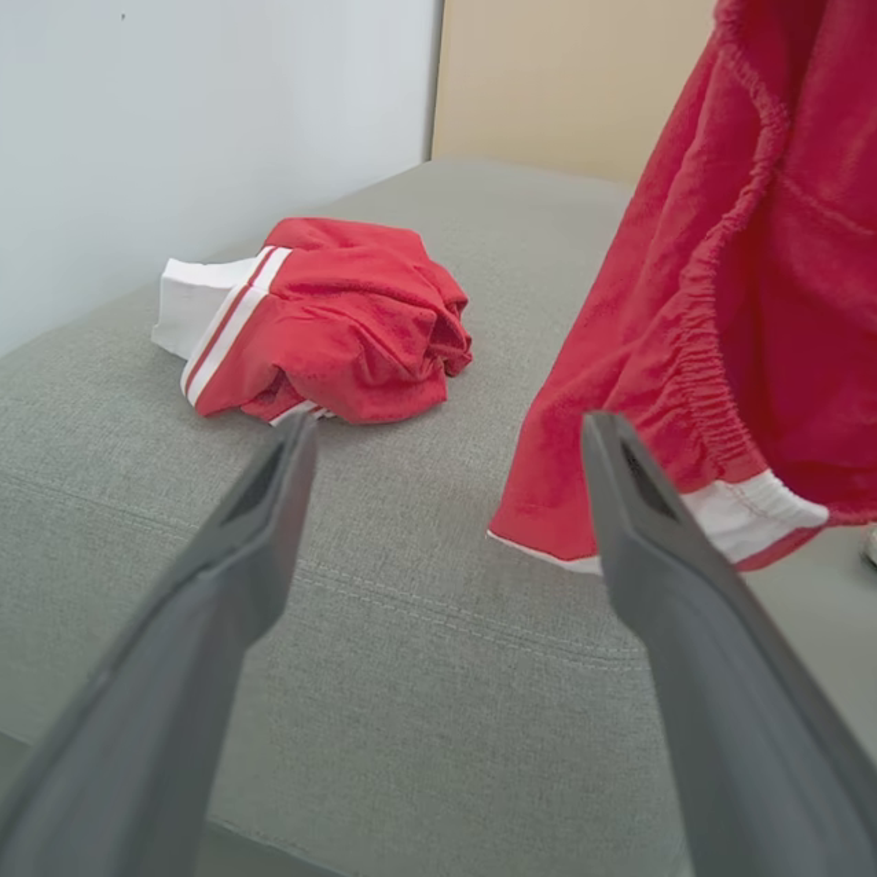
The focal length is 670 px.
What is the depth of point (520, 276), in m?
0.640
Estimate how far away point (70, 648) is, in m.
0.384
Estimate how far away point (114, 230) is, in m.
0.695
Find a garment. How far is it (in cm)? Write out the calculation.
Pixel: (336, 338)
Edges: (161, 317), (461, 322)
Apparent span = √((461 − 161)² + (322 − 317)²) = 300 px
True span ≈ 17.9 cm
Depth = focal length × true span / apparent span = 670 × 17.9 / 300 = 40.0 cm
